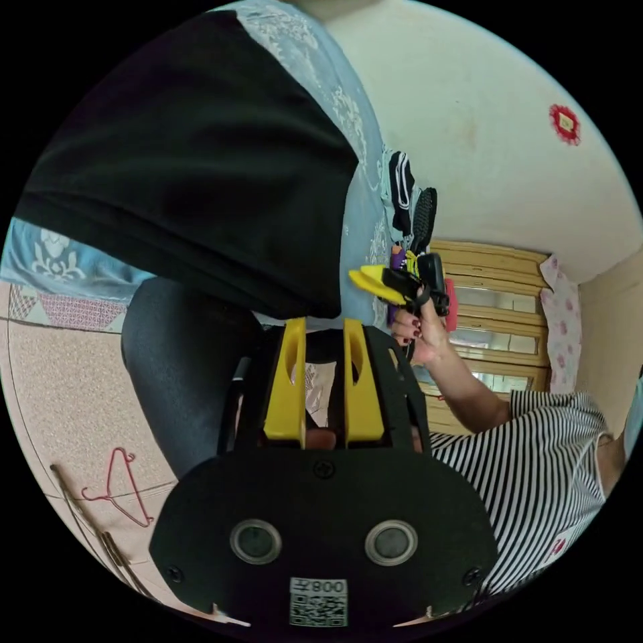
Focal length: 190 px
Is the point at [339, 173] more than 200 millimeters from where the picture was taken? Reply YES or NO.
YES.
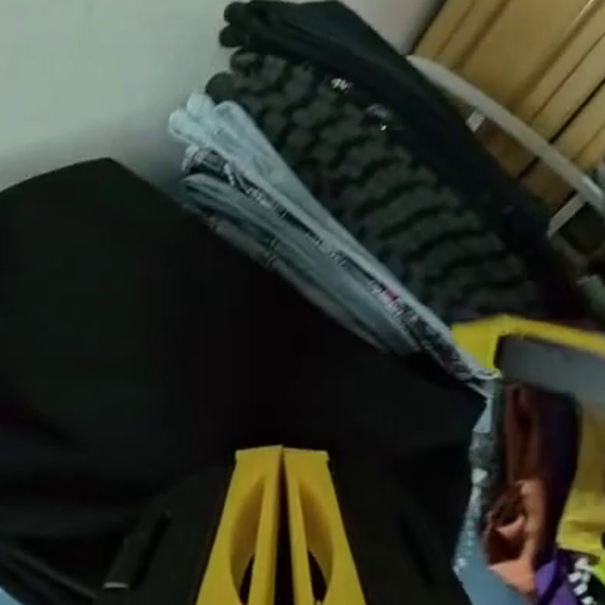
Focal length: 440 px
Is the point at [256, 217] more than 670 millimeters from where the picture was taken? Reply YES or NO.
NO.
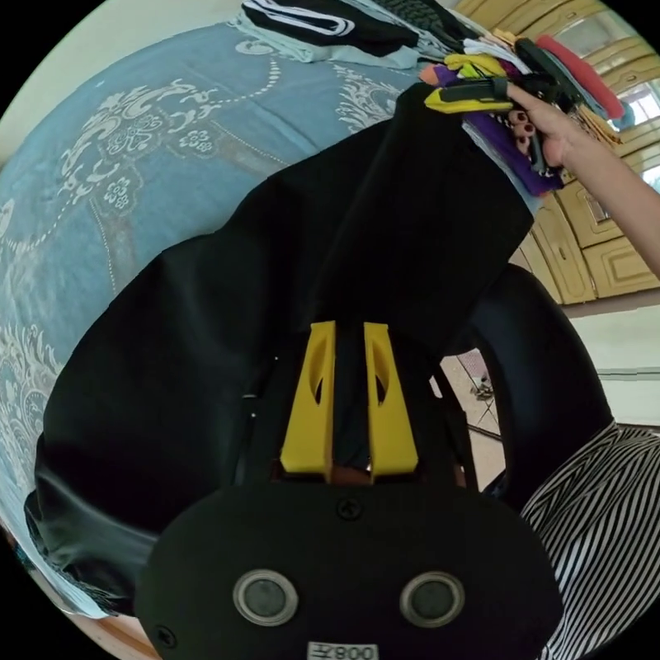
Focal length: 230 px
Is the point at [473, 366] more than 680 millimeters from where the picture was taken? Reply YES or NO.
YES.
